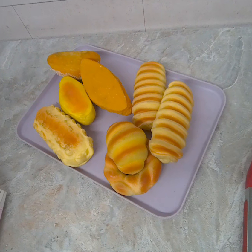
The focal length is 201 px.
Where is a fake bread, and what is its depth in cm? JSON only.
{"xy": [126, 147], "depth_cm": 31.8}
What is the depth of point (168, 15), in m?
0.495
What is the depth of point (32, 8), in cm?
51.6
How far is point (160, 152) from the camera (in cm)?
32.7
